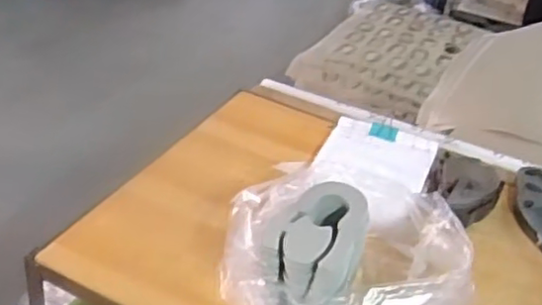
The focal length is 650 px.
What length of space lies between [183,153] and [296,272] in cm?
41.7

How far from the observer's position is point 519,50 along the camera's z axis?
1.957 meters

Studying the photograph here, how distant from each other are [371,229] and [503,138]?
883 mm

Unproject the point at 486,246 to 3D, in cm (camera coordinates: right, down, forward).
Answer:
(35.3, 15.3, 106.1)

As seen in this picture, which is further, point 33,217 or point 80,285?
point 33,217

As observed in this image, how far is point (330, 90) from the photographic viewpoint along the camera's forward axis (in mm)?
2868

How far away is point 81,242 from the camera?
0.952m

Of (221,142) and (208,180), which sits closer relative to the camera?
(208,180)

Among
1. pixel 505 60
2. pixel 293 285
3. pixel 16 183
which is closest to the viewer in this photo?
pixel 293 285

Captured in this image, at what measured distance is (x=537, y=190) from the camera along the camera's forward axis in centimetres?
115.7

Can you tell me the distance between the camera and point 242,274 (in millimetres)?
852

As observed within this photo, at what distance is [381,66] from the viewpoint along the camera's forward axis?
282.9cm

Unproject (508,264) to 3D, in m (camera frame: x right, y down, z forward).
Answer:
(0.376, 0.178, 1.023)

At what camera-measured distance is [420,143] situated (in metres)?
1.257

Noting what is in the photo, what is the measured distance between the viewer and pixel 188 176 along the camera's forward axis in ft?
3.666

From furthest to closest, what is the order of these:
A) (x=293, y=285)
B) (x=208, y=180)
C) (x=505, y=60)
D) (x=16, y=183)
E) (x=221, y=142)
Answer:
1. (x=16, y=183)
2. (x=505, y=60)
3. (x=221, y=142)
4. (x=208, y=180)
5. (x=293, y=285)

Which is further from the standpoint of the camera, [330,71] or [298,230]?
[330,71]

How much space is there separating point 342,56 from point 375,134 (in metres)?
1.550

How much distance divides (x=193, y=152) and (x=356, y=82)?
172.2 cm

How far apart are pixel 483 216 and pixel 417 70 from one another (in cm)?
175.8

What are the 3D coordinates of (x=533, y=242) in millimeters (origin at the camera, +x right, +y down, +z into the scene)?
(433, 148, 1067)

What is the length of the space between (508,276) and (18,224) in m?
2.124

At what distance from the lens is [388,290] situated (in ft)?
2.682
